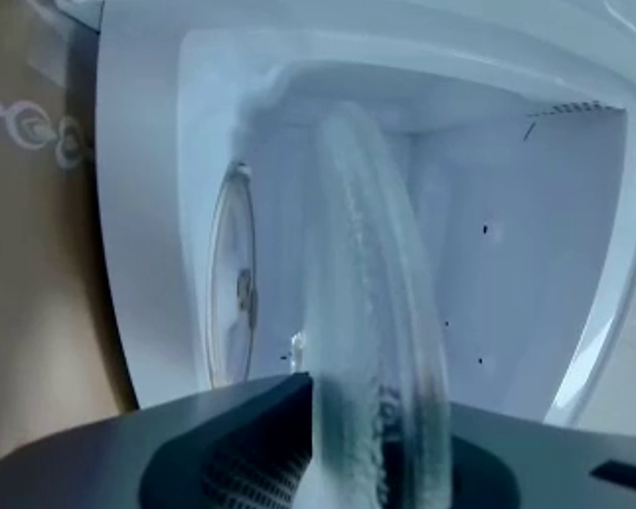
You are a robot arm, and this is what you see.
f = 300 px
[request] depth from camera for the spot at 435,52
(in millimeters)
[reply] It's about 77 millimeters away.
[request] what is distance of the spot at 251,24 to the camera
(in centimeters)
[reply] About 6.8 centimeters from the camera.
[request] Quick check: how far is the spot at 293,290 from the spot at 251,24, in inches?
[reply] Around 12.1 inches, point to point.
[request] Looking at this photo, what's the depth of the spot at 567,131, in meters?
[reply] Estimated at 0.115 meters.
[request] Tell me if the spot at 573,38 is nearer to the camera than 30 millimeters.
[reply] No.
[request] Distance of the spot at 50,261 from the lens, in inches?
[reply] Its depth is about 3.1 inches.
